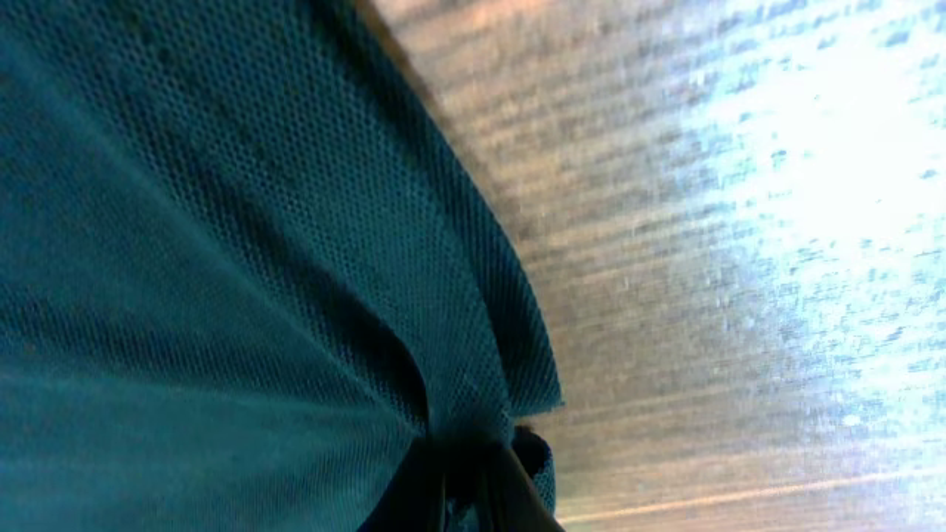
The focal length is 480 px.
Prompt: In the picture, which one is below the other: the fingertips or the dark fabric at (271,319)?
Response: the fingertips

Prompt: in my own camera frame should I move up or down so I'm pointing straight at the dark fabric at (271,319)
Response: up

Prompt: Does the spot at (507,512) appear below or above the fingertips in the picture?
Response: below

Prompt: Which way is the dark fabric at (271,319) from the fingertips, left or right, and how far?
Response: 3.1 centimetres to the left

